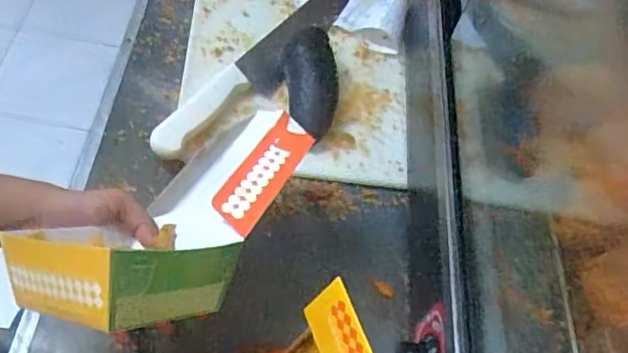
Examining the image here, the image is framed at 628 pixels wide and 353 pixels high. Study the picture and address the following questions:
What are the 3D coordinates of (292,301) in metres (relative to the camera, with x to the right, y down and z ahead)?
(-0.020, 0.107, 0.523)

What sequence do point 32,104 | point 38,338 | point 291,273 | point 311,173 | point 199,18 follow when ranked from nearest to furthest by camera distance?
point 38,338, point 291,273, point 311,173, point 199,18, point 32,104

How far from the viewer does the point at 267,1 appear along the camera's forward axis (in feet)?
2.283

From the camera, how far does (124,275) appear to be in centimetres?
30.8

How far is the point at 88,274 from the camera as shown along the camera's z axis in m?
0.306

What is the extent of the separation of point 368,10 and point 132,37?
282 millimetres

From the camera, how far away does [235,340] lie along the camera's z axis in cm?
48.8

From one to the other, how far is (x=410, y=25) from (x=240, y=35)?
0.640ft

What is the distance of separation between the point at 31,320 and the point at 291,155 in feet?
0.827

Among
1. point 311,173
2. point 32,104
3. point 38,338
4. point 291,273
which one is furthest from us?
point 32,104

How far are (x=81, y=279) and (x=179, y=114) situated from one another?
0.932 ft

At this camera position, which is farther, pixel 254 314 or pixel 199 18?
pixel 199 18

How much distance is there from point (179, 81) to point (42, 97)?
1304mm

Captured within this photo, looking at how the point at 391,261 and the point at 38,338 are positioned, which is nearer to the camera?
the point at 38,338

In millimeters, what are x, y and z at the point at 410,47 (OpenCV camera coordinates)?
(109, -147, 674)

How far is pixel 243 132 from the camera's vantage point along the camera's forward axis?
1.591 ft

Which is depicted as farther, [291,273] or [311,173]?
[311,173]

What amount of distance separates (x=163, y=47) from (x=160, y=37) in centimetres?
1.3

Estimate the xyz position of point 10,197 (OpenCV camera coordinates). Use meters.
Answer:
(-0.221, 0.016, 0.413)

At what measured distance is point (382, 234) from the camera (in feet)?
1.933

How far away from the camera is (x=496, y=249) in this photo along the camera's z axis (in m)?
0.452

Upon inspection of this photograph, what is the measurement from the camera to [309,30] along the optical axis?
63.4 centimetres

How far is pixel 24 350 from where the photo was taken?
0.467m
